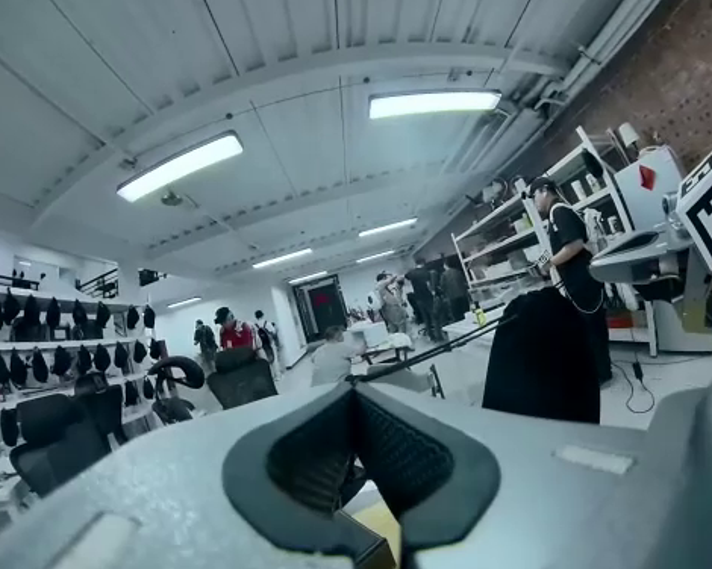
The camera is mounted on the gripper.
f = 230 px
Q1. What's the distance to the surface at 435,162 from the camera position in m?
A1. 3.10 metres

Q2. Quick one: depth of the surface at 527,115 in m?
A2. 1.84 metres

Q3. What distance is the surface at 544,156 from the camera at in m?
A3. 2.21 metres

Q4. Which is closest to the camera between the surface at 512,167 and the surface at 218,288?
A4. The surface at 512,167

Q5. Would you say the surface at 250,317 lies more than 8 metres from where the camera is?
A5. Nope

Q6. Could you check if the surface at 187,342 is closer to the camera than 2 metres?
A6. Nope

